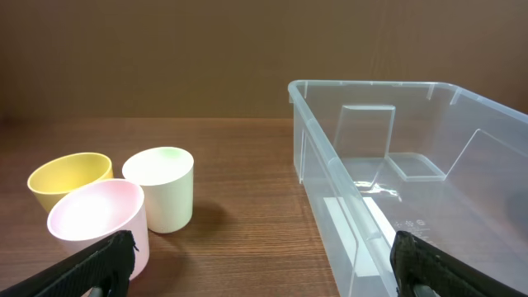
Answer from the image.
(1) Left of the end effector or right of it, where's the pink cup at (99,218)? If it isn't there, say "not visible".
Solution: left
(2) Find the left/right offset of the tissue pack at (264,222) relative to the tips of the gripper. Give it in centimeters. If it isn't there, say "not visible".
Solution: not visible
